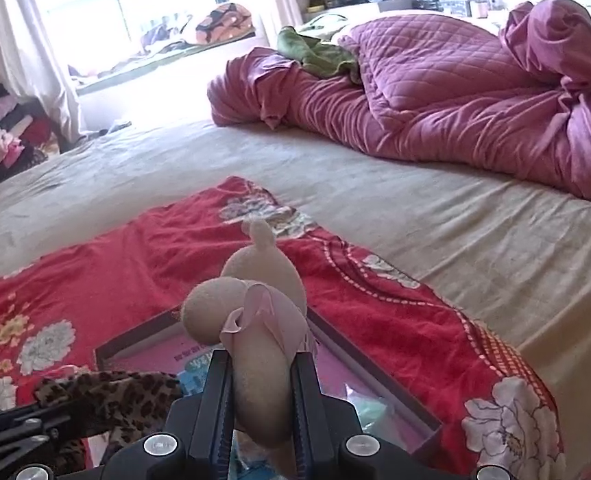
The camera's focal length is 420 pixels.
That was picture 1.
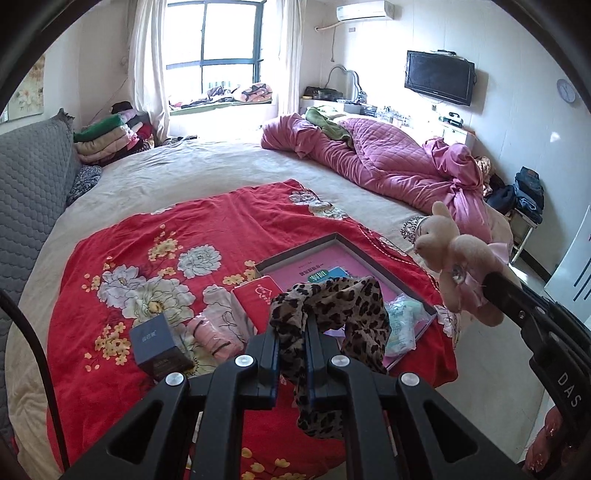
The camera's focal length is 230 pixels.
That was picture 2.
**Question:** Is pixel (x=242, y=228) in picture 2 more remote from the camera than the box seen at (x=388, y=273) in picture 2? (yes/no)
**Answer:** Yes.

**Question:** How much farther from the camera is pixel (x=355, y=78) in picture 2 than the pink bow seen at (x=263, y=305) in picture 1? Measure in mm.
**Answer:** 2142 millimetres.

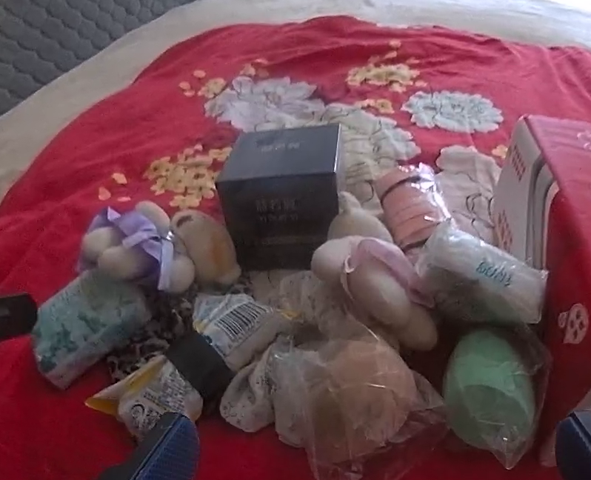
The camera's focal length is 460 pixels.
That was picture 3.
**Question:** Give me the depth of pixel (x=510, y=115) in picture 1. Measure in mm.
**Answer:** 643 millimetres.

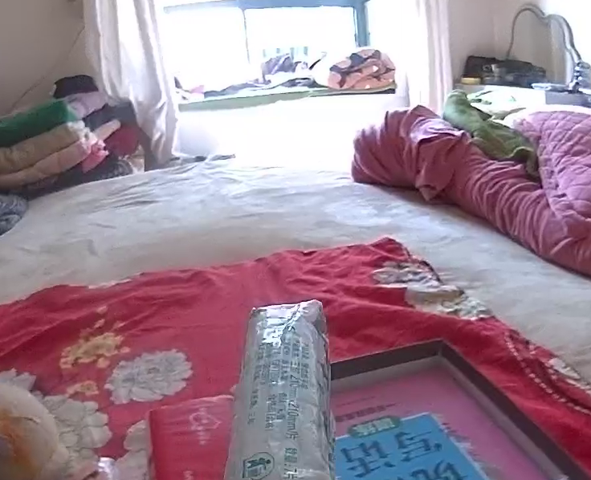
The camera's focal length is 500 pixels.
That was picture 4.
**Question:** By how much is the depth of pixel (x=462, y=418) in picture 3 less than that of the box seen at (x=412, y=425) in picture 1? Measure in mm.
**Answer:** 137 millimetres.

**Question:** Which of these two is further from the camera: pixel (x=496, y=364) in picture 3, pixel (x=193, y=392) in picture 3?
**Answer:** Pixel (x=193, y=392) in picture 3.

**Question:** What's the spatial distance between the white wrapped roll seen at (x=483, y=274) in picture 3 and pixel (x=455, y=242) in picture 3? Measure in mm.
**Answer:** 17 millimetres.

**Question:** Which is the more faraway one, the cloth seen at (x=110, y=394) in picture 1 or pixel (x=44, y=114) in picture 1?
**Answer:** Pixel (x=44, y=114) in picture 1.

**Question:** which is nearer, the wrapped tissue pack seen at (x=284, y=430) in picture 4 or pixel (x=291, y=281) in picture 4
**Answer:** The wrapped tissue pack seen at (x=284, y=430) in picture 4.

